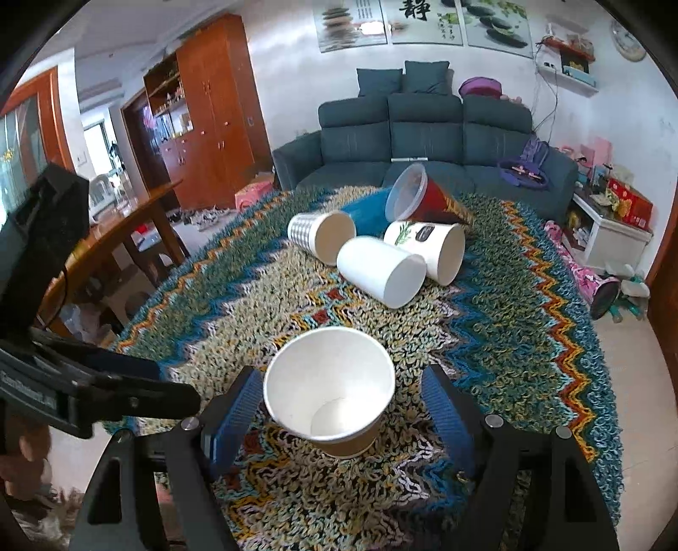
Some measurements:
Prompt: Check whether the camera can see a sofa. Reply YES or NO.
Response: YES.

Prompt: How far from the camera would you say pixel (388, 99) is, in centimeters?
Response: 160 centimetres.

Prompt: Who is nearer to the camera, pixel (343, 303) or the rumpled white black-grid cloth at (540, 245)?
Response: There isn't a rumpled white black-grid cloth in this view.

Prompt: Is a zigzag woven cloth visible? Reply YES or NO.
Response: YES.

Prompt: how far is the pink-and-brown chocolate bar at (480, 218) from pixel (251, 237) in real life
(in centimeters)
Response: I don't see a pink-and-brown chocolate bar.

